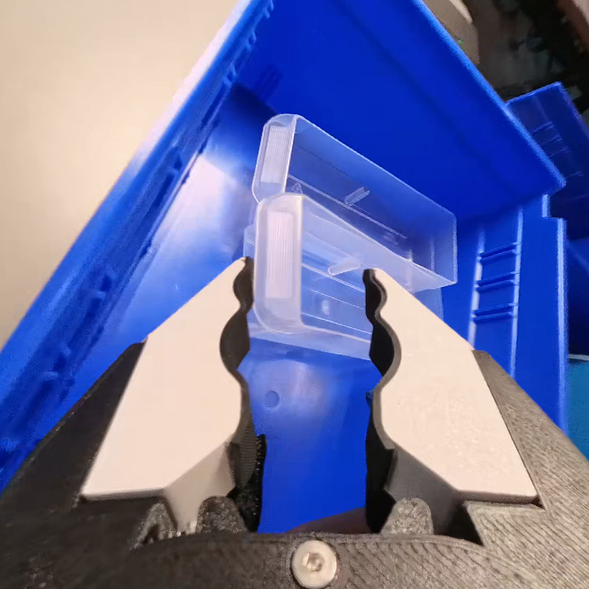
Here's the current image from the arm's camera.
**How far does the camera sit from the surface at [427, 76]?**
That's 0.213 m.

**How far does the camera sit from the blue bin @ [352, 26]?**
That's 0.204 m.

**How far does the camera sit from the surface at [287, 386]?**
That's 0.214 m.

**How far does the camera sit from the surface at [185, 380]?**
That's 0.084 m.

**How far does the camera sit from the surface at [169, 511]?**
That's 0.063 m.

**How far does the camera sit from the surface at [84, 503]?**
That's 0.062 m.

